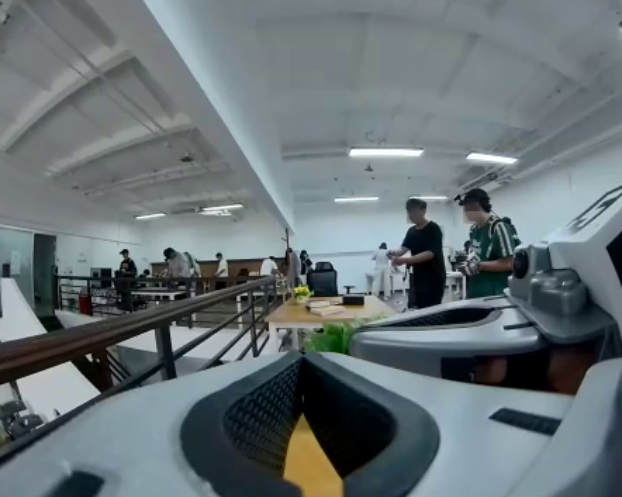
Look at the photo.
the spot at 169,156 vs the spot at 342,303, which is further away I'd go with the spot at 169,156.
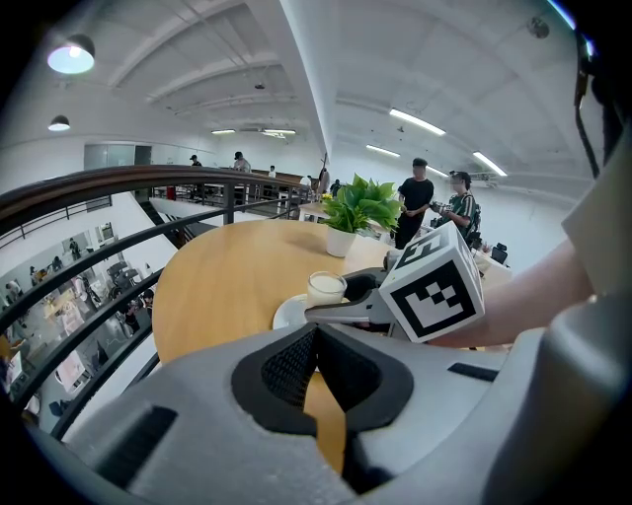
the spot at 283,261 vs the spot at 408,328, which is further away I'd go with the spot at 283,261.
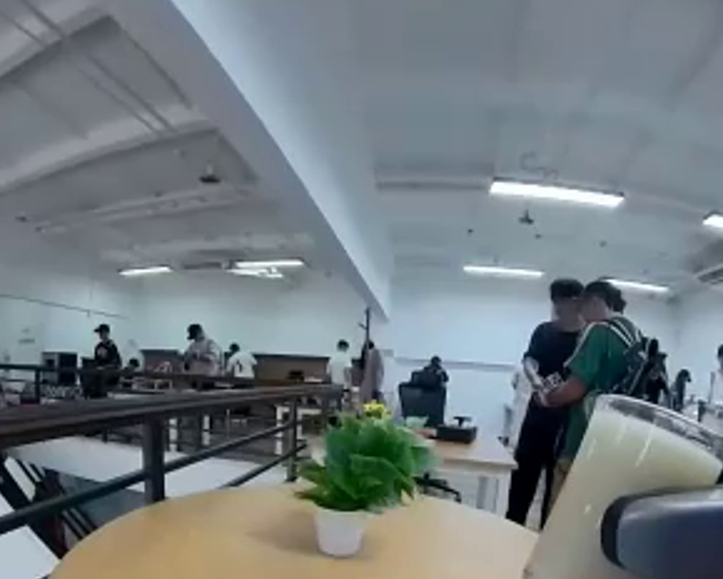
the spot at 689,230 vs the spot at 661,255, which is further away I'd go with the spot at 661,255.
